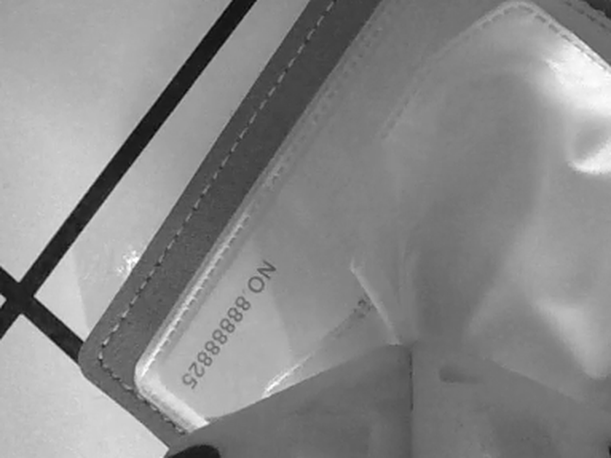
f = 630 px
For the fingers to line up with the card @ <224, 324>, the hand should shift 3 centimeters left.
